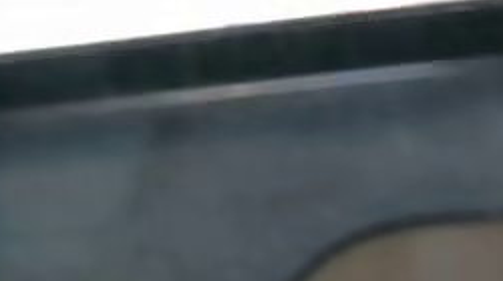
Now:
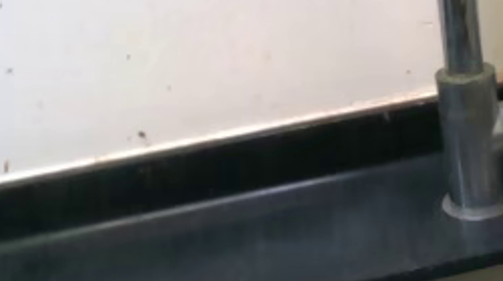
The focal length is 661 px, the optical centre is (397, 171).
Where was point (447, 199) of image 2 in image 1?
out of view
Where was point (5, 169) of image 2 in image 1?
[133, 21]
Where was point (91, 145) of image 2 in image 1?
[223, 3]
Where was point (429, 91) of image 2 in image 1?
out of view
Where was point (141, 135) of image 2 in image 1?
out of view
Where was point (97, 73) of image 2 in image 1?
out of view
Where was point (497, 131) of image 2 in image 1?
out of view
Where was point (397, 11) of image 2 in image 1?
out of view
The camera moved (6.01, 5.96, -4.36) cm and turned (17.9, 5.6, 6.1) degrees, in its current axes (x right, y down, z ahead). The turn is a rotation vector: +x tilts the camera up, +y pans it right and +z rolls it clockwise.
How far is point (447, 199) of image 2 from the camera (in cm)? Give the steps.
Same point in image 1: out of view, so can't triangulate
Depth by eye ≈ 44.4 cm
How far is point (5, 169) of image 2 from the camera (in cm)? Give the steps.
Same point in image 1: (133, 21)
Lens distortion: small
Without the rotation = (133, 21) rotated by (-17.9, -5.6, -6.1) degrees = (55, 261)
Shift in y = 261 - 169 = 92 px
Pixels from centre = 261 - 171 = 90 px
Depth = (focal length × move down - pixels from centre × move ahead) / shift = (661 × 5.96 - 90 × (-4.36)) / 92 = (3939.56 - (-392.4)) / 92 = 4331.96 / 92 = 47.1 cm
